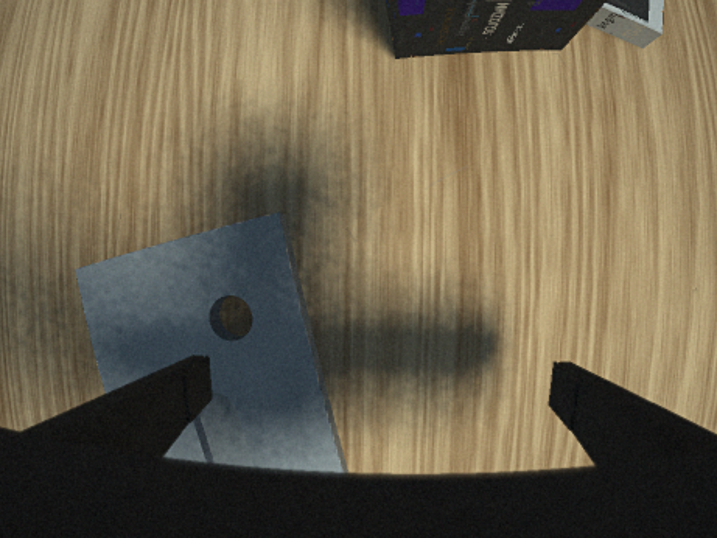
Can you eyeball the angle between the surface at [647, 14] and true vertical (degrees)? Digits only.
89
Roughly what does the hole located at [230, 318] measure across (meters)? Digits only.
0.018
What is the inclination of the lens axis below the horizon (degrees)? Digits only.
88
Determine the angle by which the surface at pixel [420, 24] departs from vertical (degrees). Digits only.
0
